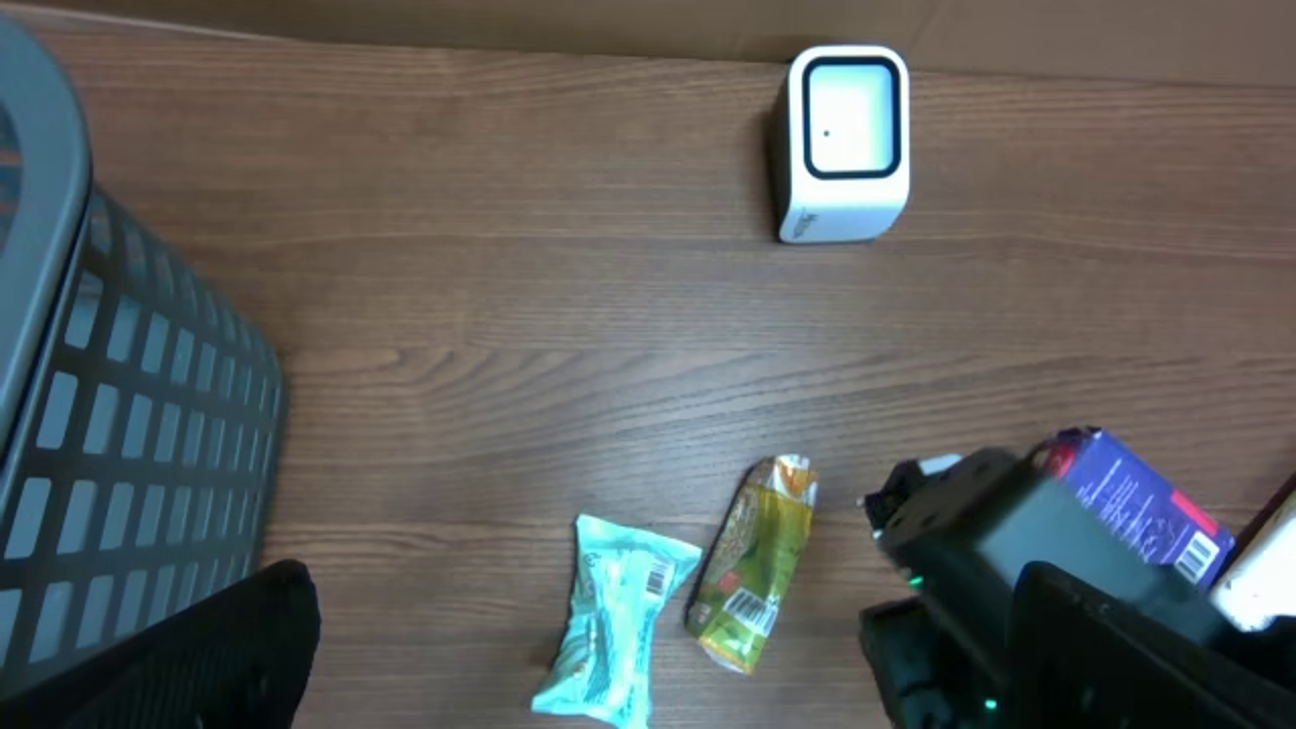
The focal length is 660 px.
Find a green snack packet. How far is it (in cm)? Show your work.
Pixel: (754, 561)
Opposite edges: (713, 656), (793, 455)
Apparent size = sqrt((793 - 713)**2 + (656 - 455)**2) = 216 px
True size ~ 13.6 cm
Depth = focal length * true size / apparent size = 660 * 13.6 / 216 = 41.6 cm
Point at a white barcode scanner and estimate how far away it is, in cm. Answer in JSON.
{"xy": [845, 144], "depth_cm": 46.7}
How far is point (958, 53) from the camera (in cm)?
55.5
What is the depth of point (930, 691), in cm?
30.1
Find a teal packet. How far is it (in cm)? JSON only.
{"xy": [606, 646], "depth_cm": 41.4}
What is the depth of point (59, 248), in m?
0.196
